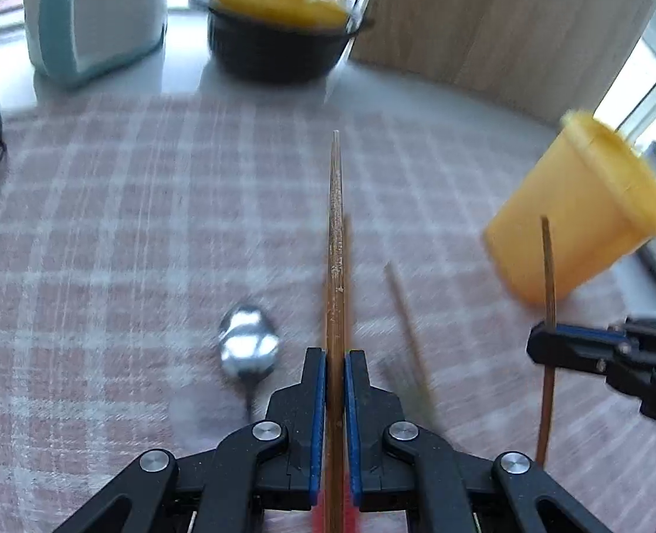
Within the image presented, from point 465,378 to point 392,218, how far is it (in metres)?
0.13

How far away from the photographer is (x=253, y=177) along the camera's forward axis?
0.856 feet

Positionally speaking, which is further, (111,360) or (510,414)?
(510,414)

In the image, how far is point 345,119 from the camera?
33.8 centimetres

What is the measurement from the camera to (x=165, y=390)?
16.8cm

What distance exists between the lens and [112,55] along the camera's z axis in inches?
10.53

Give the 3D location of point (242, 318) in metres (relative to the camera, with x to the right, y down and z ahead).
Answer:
(-0.050, 0.030, 0.203)

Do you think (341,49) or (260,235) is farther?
(341,49)

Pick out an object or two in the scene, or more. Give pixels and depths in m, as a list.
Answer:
- teal appliance (95, 9): 0.206 m
- checked tablecloth (125, 249): 0.200 m
- black pot (281, 41): 0.284 m

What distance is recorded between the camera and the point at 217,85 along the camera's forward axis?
1.025ft

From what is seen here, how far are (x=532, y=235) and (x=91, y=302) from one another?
0.31 metres

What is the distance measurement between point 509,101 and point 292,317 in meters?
0.56

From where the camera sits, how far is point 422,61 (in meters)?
0.44

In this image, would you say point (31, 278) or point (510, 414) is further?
point (510, 414)

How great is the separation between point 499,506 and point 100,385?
0.18 m

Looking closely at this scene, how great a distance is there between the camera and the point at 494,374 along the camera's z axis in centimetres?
23.5

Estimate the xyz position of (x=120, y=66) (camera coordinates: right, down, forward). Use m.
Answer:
(-0.219, -0.211, 0.293)

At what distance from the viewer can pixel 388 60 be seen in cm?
43.5
